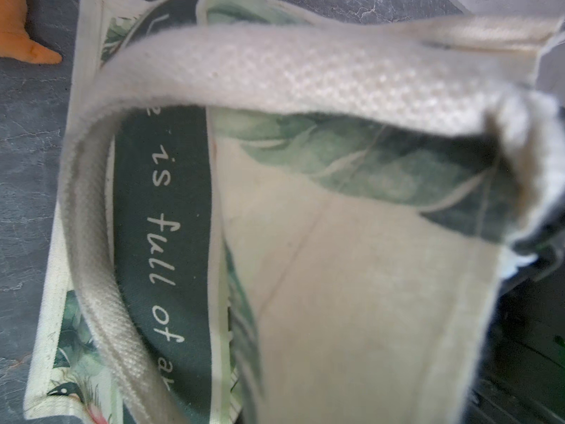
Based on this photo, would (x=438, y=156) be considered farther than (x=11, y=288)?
No

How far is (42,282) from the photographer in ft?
0.74

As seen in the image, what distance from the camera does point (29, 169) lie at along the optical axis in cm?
21.5

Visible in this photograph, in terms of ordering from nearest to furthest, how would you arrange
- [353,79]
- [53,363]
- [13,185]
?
[353,79] → [13,185] → [53,363]

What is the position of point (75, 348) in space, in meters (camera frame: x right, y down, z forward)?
(-0.200, 0.123, 0.236)

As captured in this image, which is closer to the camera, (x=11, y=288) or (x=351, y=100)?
(x=351, y=100)

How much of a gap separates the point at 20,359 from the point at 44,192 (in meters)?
0.14

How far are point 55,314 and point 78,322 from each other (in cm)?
2.0

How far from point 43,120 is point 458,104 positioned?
310 mm

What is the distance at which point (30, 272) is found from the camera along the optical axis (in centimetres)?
22.1

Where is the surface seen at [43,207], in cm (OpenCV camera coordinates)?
(-22.0, -0.4, 22.1)

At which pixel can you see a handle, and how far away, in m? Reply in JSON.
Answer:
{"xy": [278, 73], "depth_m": 0.051}

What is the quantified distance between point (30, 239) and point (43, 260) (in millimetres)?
21

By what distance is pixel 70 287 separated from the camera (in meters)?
0.23

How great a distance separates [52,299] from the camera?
229 millimetres

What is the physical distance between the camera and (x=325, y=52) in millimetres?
48

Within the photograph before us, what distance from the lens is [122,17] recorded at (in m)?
0.23

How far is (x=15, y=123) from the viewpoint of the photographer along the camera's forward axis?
209 millimetres
